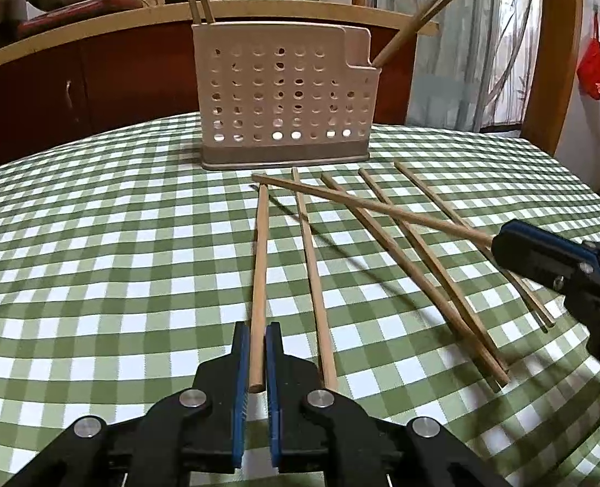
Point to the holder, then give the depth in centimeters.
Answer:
[280,100], 29.7 centimeters

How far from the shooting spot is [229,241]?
0.240 metres

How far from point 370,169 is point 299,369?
293 millimetres

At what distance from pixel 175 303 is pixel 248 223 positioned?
92 millimetres

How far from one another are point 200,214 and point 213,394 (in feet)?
0.661

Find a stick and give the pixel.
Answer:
(260, 269)

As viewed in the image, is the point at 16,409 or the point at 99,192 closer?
the point at 16,409

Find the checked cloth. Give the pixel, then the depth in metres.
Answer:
(67, 280), 0.190 metres

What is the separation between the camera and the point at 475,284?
221 mm

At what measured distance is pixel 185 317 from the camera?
7.10 inches

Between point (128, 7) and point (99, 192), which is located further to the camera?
point (128, 7)

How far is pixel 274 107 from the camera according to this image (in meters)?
0.300

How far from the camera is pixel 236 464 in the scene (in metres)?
0.064

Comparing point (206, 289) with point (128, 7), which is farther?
point (128, 7)

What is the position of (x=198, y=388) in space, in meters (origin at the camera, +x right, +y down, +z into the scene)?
(-0.027, 0.041, 0.085)

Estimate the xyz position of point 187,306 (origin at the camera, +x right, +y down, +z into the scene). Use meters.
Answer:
(-0.065, 0.037, 0.187)

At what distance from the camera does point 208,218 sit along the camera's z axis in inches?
10.23

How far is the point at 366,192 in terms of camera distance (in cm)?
31.2

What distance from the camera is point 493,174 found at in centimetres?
39.1

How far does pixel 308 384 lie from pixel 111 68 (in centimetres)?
71.4
